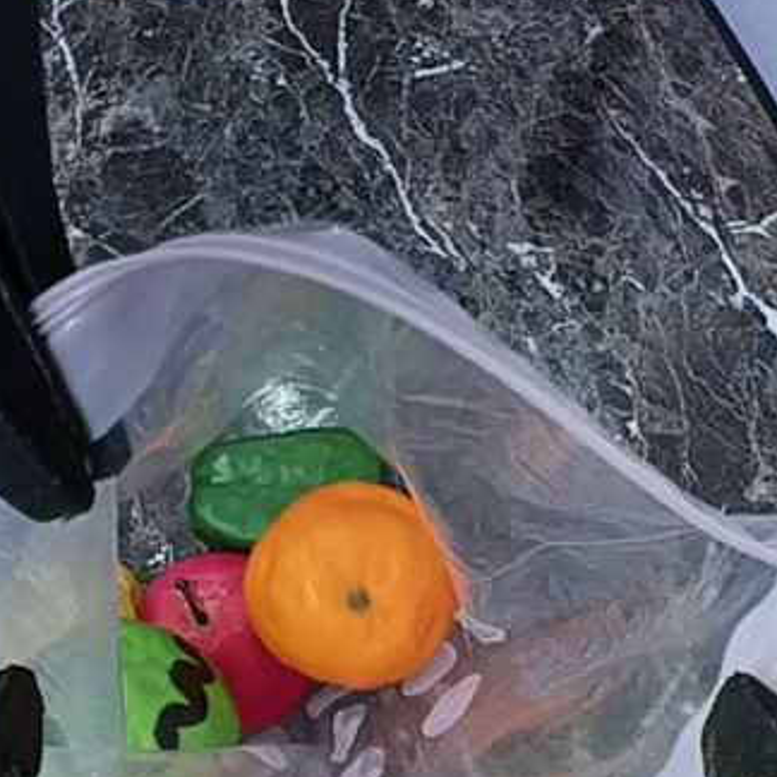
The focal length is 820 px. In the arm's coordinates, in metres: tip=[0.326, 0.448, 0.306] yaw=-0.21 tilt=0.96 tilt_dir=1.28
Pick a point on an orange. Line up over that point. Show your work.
Orange: pixel (356, 634)
Where the gripper would land: (302, 730)
Offset right in the image ≈ 0.015 m
Offset up in the image ≈ 0.034 m
Image right, in the arm's axes = (cos(yaw), sin(yaw)) = (cos(-0.21), sin(-0.21)) = (0.978, -0.208)
Image up, in the arm's axes = (-sin(yaw), cos(yaw)) = (0.208, 0.978)
Move = offset right × image right + offset up × image up = 0.015 × (0.978, -0.208) + 0.034 × (0.208, 0.978) = (0.022, 0.030) m
Goal = tip + move = (0.326, 0.448) + (0.022, 0.030) = (0.348, 0.478) m
Length of the move = √(0.022² + 0.030²) = 0.037 m
Lined up already (within 0.02 m)? 0.037 ≥ 0.02, so no
